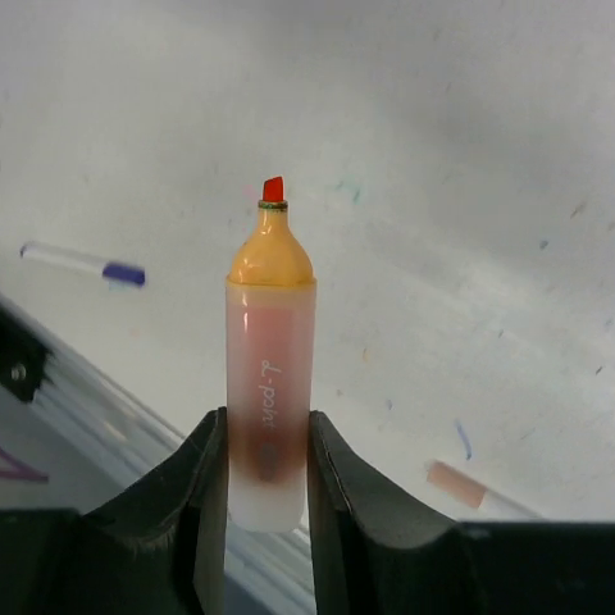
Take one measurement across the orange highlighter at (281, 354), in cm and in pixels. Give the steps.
Actual size ~ 2.2 cm
Opposite edges: (227, 354), (311, 354)
Size in pixels = 311 - 227 = 84 px
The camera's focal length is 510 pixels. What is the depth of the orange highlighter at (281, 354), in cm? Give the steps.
Depth = focal length * actual size / size in pixels = 510 * 2.2 / 84 = 13.4 cm
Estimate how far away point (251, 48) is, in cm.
27.1
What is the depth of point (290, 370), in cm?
13.2
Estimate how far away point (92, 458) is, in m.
0.454
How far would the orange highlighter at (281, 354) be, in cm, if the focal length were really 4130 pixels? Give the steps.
Depth = focal length * actual size / size in pixels = 4130 * 2.2 / 84 = 108.2 cm
